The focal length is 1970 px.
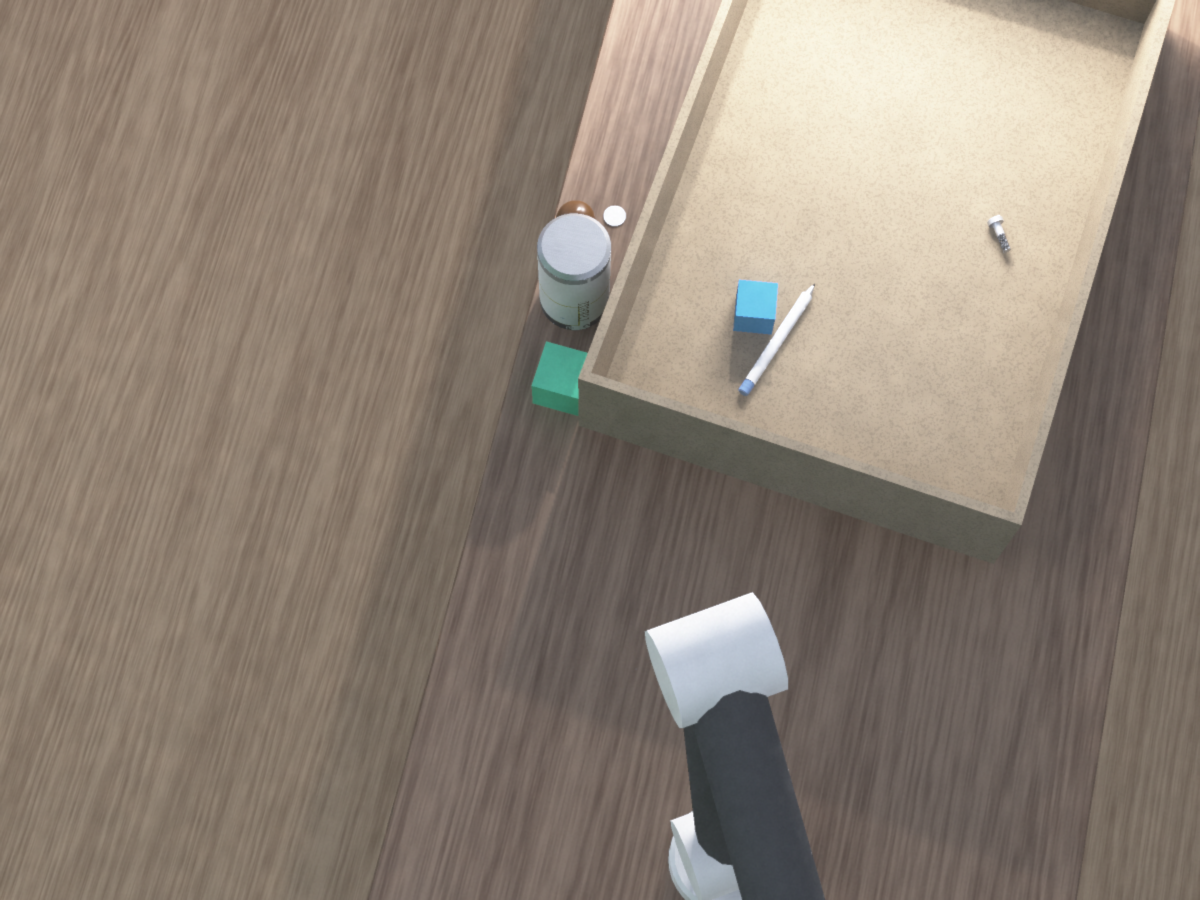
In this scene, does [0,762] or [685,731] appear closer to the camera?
[685,731]

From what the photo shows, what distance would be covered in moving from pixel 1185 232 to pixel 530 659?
1.521 m

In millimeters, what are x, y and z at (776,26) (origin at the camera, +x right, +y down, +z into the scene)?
(176, -423, 1968)

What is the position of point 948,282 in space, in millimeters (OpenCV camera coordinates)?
(332, -160, 1877)

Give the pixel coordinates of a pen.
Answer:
(776, 341)

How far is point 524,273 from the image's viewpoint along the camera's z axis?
2.832 meters

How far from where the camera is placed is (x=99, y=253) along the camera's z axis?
9.308 feet

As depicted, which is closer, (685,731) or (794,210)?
(685,731)

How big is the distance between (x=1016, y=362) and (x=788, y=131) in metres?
0.319

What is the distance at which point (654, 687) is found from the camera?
5.736ft

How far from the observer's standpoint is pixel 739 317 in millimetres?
1827

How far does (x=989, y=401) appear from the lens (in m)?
1.837

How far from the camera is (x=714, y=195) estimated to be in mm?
1905

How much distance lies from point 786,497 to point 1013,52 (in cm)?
52.3

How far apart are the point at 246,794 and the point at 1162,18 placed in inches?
59.18

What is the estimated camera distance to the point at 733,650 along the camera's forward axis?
1305 mm

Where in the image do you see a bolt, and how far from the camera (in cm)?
[999, 232], 188.3 cm

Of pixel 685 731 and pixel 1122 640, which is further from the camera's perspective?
pixel 1122 640

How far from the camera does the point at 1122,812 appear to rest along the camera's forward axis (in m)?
2.585
